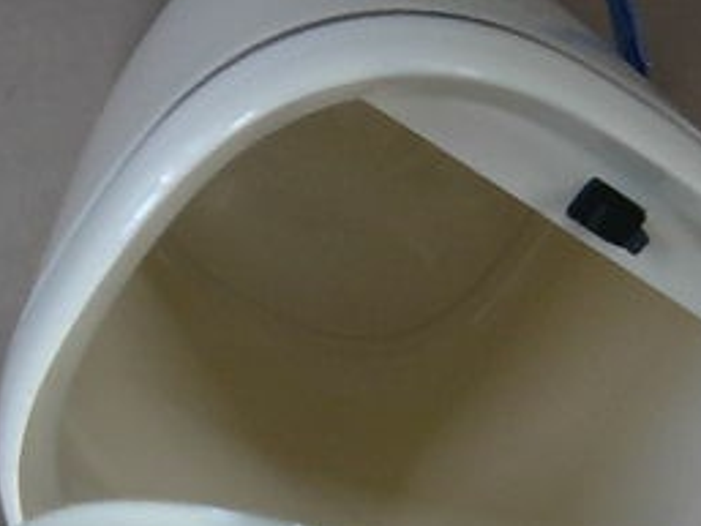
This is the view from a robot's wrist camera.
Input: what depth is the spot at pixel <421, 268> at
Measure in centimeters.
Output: The camera is 33.5 cm from the spot at pixel <421, 268>.
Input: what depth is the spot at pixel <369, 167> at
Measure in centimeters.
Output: The camera is 32.2 cm from the spot at pixel <369, 167>.
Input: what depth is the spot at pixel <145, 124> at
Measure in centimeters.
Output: The camera is 19.7 cm from the spot at pixel <145, 124>.
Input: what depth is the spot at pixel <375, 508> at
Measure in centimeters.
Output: The camera is 29.6 cm from the spot at pixel <375, 508>.
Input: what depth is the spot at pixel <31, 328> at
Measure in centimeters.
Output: The camera is 19.7 cm from the spot at pixel <31, 328>.
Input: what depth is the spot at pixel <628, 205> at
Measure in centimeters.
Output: The camera is 19.6 cm from the spot at pixel <628, 205>.
